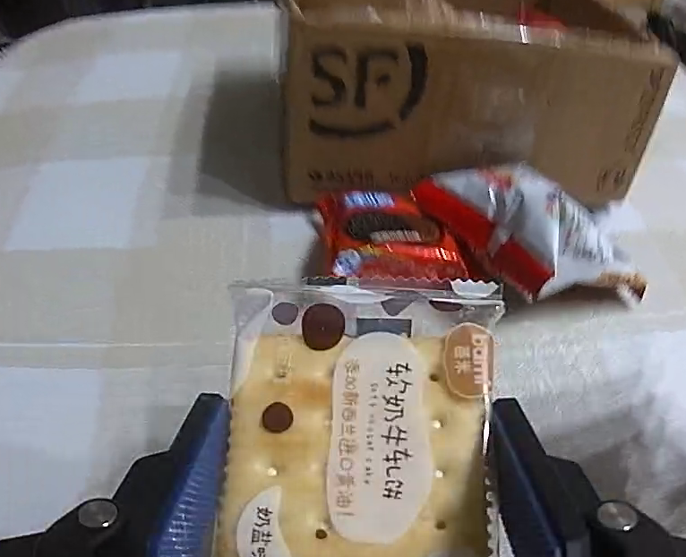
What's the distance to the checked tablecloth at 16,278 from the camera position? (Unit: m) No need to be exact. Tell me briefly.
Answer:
The checked tablecloth at 16,278 sits 0.26 m from the camera.
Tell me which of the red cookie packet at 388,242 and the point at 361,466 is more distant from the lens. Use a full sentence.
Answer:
Looking at the red cookie packet at 388,242 and the point at 361,466, the one further back is the red cookie packet.
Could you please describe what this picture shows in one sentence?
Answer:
A gripper is at a clear packet of square biscuits with Chinese writing on it, with two more snack packets and a cardboard box behind it on a checked tablecloth.
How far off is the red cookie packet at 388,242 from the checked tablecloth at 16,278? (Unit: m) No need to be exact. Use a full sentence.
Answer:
The vector from the checked tablecloth at 16,278 to the red cookie packet at 388,242 has a length of 0.20 m.
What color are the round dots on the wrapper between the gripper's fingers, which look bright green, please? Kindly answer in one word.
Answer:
Brown
